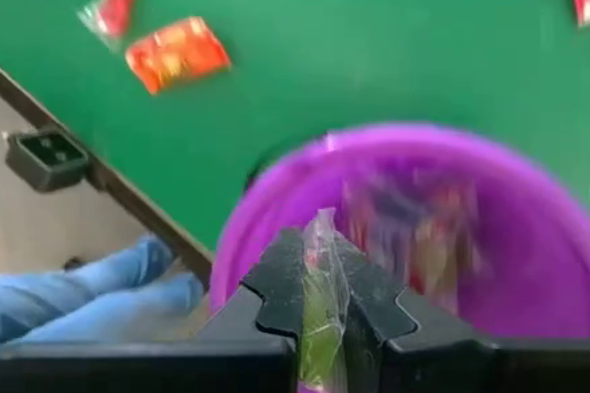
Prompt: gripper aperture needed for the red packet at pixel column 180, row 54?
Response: 4.1 cm.

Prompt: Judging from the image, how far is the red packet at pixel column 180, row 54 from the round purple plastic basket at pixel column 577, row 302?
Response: 27.6 cm.

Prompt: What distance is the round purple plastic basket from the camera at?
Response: 16.9 cm.

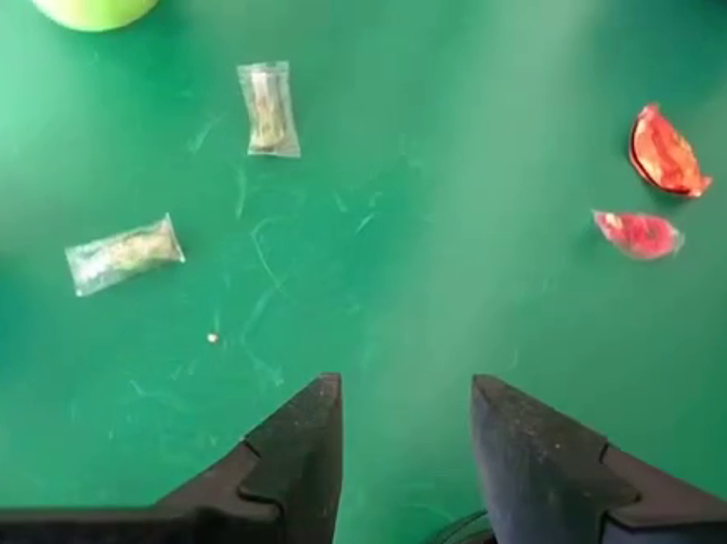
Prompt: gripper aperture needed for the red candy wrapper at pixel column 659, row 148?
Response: 4.1 cm.

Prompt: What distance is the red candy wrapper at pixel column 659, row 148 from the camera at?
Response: 39.5 cm.

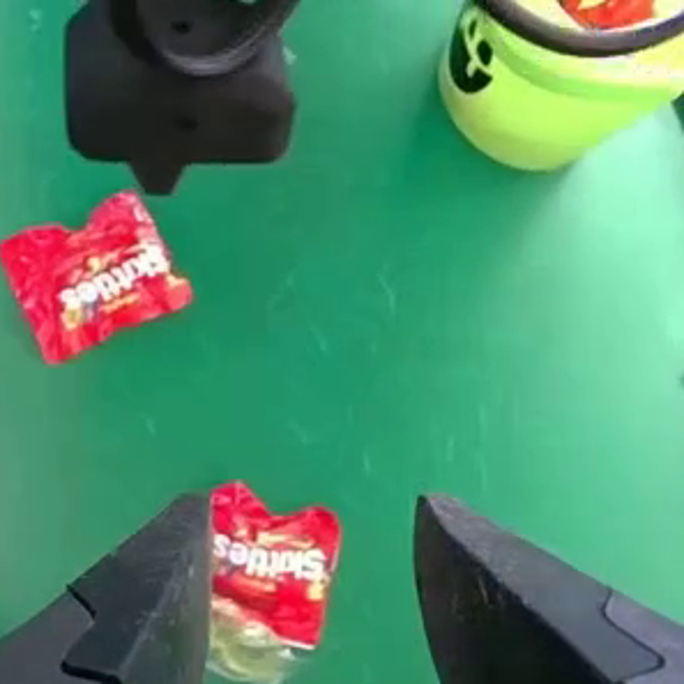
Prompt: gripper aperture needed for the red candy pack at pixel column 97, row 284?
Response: 5.4 cm.

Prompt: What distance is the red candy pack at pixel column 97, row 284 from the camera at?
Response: 37.1 cm.

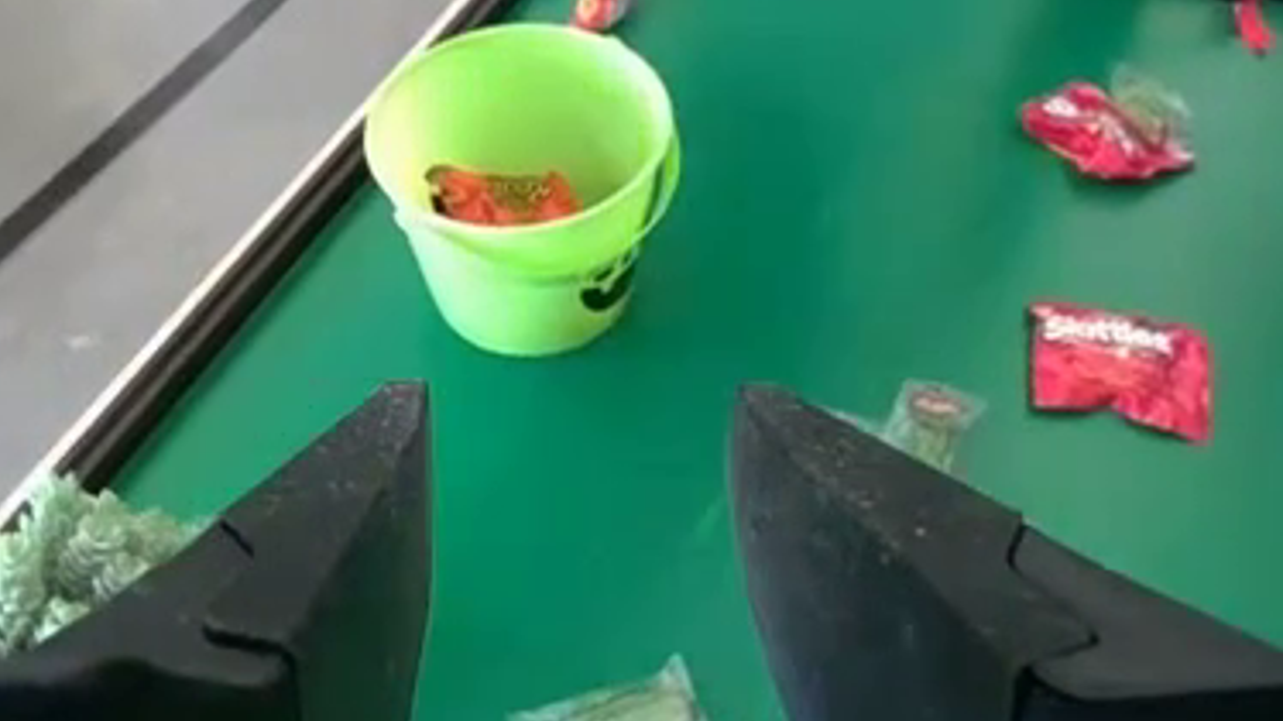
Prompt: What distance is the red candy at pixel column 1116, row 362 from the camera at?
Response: 53.1 cm.

